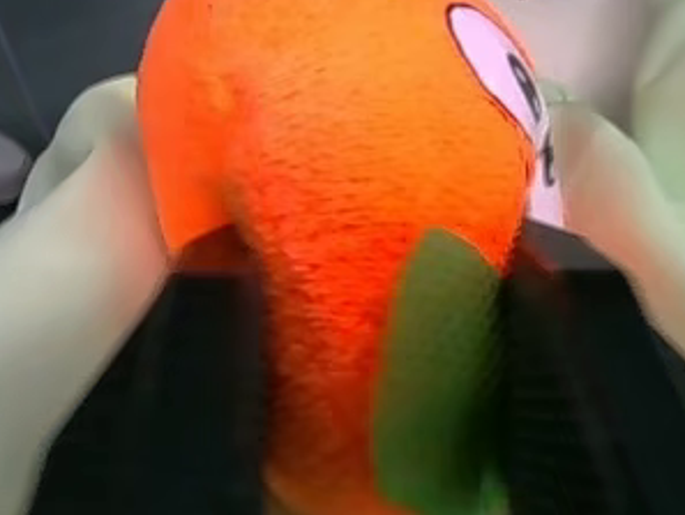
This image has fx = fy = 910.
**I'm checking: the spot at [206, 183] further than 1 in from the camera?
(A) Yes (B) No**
A

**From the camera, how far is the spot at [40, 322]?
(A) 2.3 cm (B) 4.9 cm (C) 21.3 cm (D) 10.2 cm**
D

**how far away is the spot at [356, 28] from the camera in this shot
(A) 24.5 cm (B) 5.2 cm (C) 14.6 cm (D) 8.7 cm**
D

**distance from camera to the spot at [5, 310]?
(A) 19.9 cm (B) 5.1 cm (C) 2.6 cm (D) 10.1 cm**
D

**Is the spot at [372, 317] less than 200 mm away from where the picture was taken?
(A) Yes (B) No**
A

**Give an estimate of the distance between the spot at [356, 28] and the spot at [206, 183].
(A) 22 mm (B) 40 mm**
A

